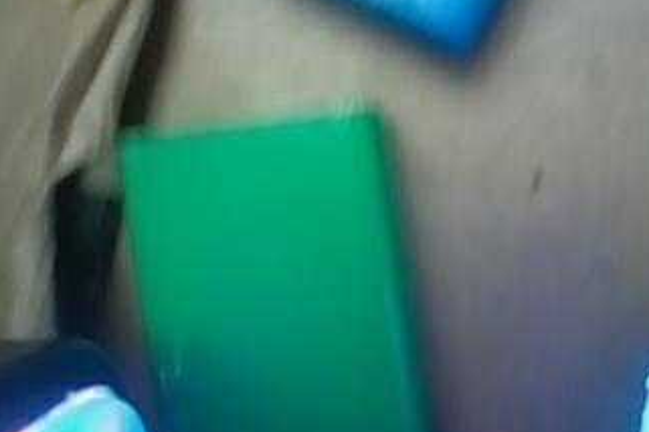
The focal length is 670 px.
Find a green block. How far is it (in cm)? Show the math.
Pixel: (259, 225)
Opposite edges: (160, 397), (417, 355)
Size in the image = sqrt((417 - 160)^2 + (397 - 355)^2) = 260 px
Actual size ≈ 2.9 cm
Depth = focal length * actual size / size in the image = 670 * 2.9 / 260 = 7.5 cm
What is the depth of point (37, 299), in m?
0.089
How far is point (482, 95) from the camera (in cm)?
8.1
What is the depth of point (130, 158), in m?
0.073
